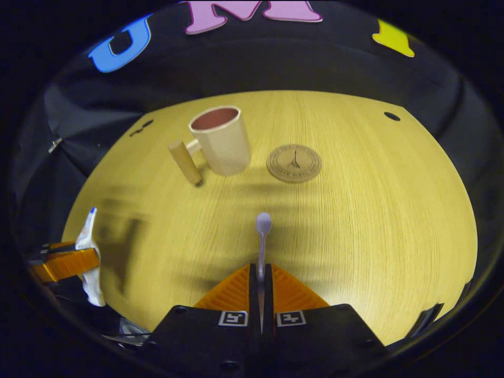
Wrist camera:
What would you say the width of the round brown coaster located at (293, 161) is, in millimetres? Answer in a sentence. The true width of the round brown coaster located at (293, 161) is 89 millimetres.
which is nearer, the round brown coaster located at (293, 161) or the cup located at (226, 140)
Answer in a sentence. Checking the round brown coaster located at (293, 161) against the cup located at (226, 140), the one with less depth is the cup.
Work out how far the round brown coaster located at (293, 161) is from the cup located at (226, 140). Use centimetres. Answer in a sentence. Measured point to point, the round brown coaster located at (293, 161) and the cup located at (226, 140) are 11.5 centimetres apart.
